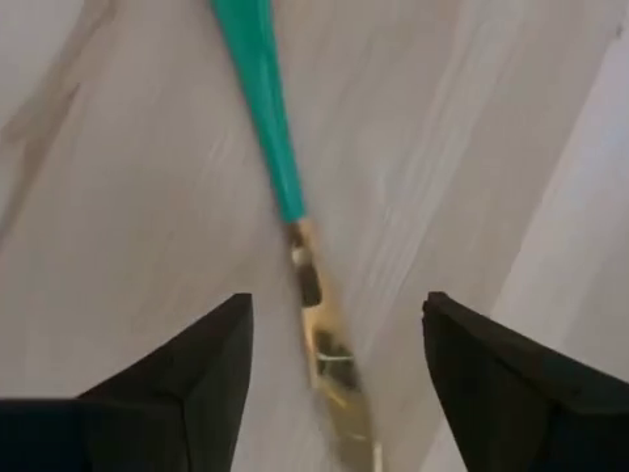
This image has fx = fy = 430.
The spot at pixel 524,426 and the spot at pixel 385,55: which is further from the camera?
The spot at pixel 385,55.
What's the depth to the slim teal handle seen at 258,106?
0.146 m.
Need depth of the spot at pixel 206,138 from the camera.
0.147 m.
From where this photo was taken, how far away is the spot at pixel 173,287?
0.147 m.
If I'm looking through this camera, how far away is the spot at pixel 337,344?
0.166 m.
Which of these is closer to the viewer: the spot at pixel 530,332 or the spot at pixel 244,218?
The spot at pixel 244,218.
